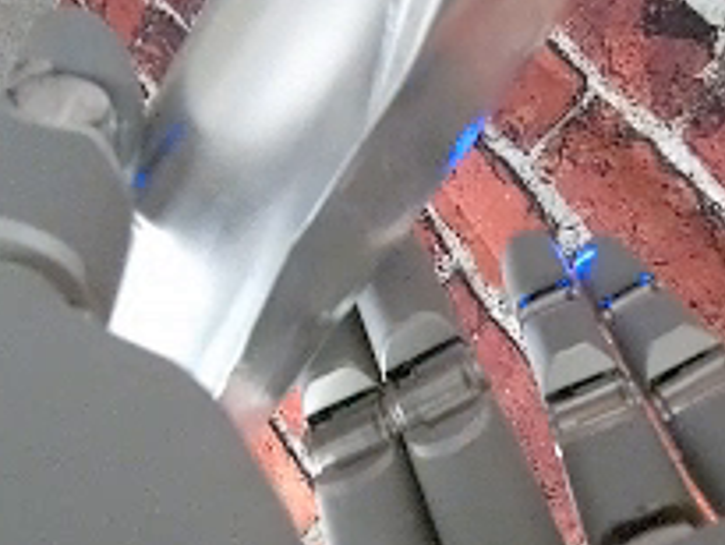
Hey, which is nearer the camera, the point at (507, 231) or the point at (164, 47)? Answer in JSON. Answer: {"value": "point at (507, 231)"}
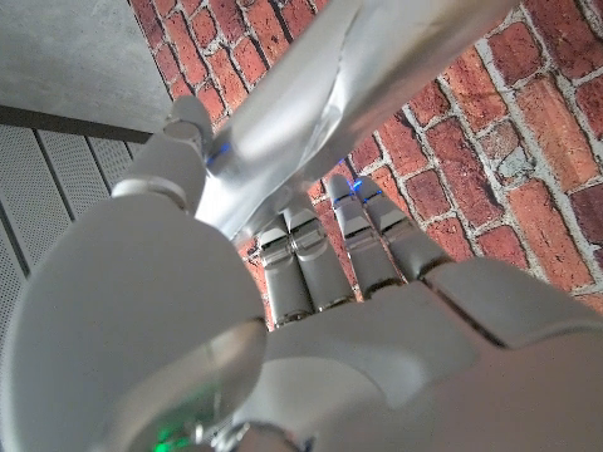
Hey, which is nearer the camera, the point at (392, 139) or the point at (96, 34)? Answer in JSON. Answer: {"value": "point at (392, 139)"}
